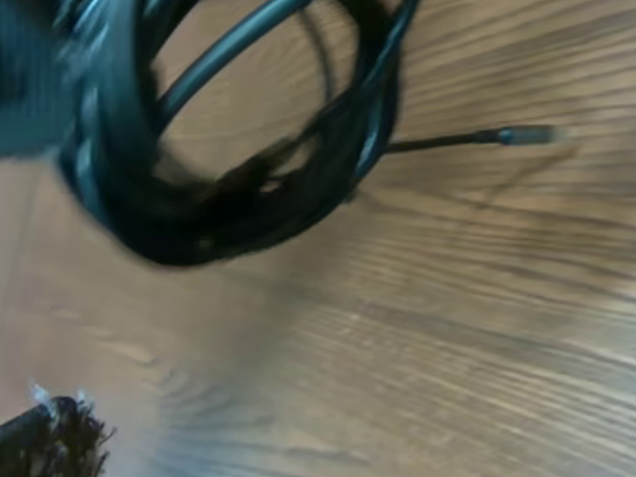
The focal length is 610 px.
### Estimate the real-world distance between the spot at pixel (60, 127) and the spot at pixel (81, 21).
~2.2 cm

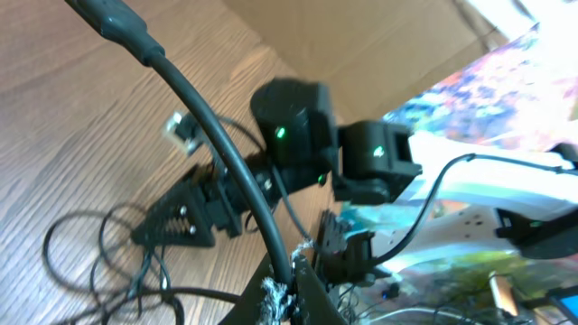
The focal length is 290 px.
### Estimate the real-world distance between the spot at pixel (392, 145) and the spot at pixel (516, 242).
~22.1 cm

